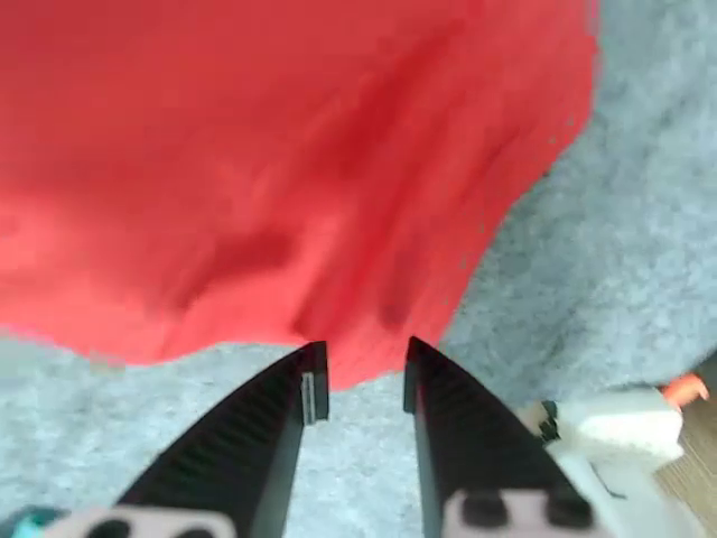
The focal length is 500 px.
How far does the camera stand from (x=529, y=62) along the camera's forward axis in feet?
0.402

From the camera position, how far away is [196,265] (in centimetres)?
12.9

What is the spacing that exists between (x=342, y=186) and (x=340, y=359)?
57 millimetres

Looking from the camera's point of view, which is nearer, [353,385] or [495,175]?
[495,175]

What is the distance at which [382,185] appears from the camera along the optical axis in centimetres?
13.3

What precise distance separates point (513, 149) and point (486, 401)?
2.70 inches

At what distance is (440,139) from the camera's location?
0.129m

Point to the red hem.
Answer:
(359, 353)

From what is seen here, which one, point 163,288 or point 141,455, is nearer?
point 163,288

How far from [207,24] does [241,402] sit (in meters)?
0.078

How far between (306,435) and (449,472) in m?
0.112

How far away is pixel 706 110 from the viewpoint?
0.471 feet

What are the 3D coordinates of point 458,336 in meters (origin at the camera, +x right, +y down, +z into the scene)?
(0.036, 0.023, 0.177)

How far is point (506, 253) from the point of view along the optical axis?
0.522 ft

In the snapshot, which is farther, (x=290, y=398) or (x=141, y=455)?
(x=141, y=455)

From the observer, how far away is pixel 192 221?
0.406ft

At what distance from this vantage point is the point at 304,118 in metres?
0.118

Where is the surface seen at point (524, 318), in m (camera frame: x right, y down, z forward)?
(0.060, 0.017, 0.180)
